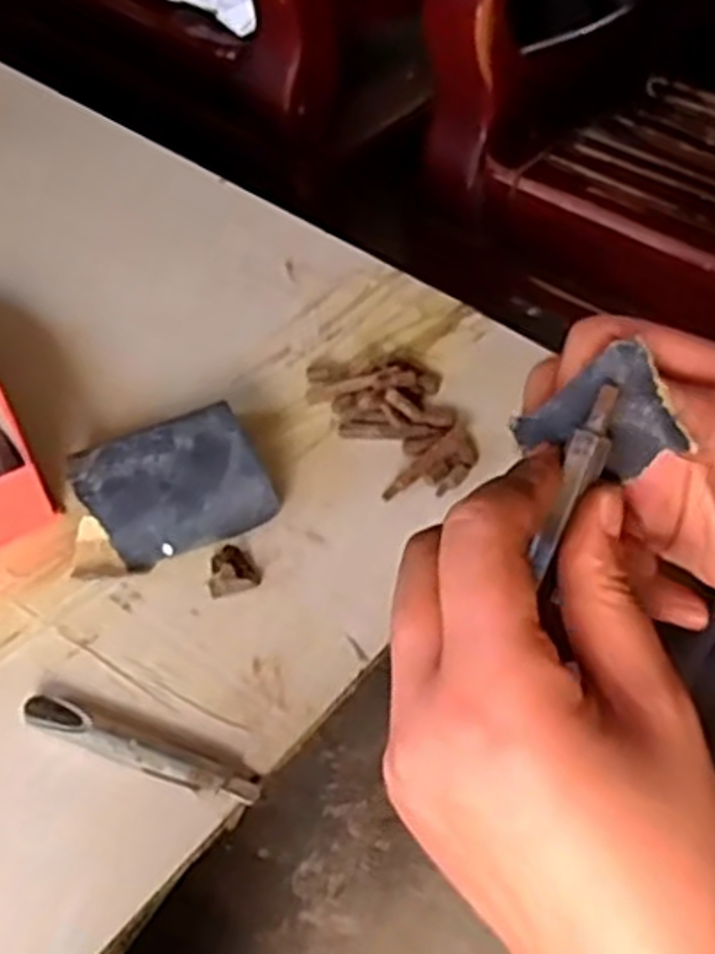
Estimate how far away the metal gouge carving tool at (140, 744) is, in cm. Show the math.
Opposite edges: (24, 703), (257, 799)
Actual size across the line of sight ≈ 13.7 cm
Apparent size = √((257 - 24)² + (799 - 703)²) = 252 px
Focal length ≈ 1020 px
Distance from the camera = focal length × actual size / apparent size = 1020 × 13.7 / 252 = 55.5 cm
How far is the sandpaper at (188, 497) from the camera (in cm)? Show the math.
Opposite edges: (89, 516), (258, 453)
Actual size across the line of sight ≈ 11.5 cm
Apparent size = √((258 - 89)² + (516 - 453)²) = 180 px
Distance from the camera = focal length × actual size / apparent size = 1020 × 11.5 / 180 = 65.2 cm
